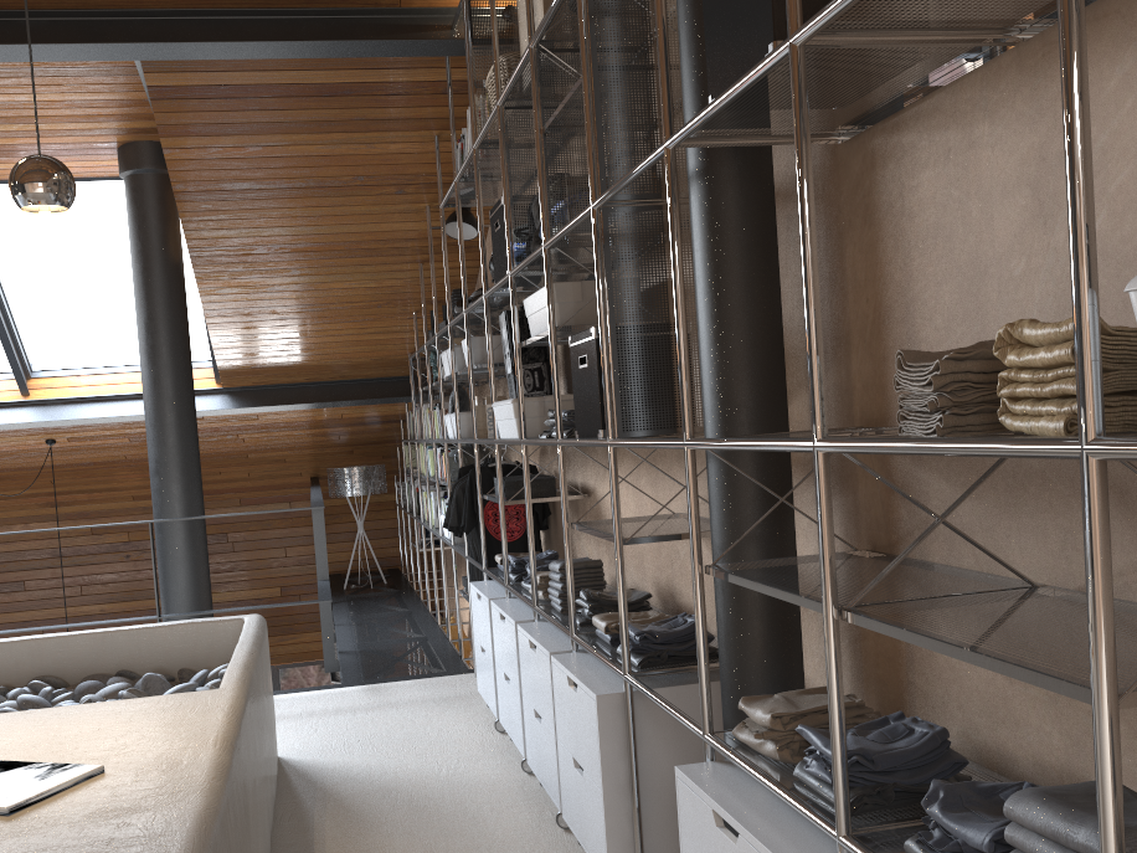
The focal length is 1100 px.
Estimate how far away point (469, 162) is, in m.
5.031
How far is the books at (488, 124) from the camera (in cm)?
448.3
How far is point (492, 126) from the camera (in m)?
4.415
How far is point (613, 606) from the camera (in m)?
3.450
